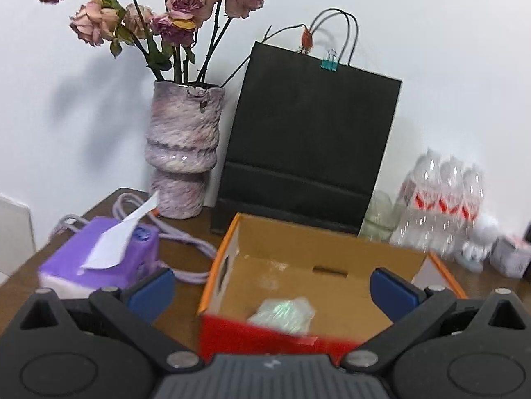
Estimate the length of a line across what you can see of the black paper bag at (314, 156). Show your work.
Actual size ≈ 24.9 cm
Edge pixels: (230, 135), (377, 172)
Size in the image = √((377 − 230)² + (172 − 135)²) = 152 px
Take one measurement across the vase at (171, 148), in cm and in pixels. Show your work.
Actual size ≈ 12.6 cm
Edge pixels: (145, 146), (216, 154)
Size in the image = √((216 − 145)² + (154 − 146)²) = 71 px
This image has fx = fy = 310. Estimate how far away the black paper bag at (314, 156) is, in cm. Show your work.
Depth = focal length × actual size / size in the image = 310 × 24.9 / 152 = 50.8 cm
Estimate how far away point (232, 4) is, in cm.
36.3
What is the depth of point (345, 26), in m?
0.518
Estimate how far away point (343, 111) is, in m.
0.473
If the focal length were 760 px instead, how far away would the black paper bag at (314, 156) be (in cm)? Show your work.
Depth = focal length × actual size / size in the image = 760 × 24.9 / 152 = 124.5 cm
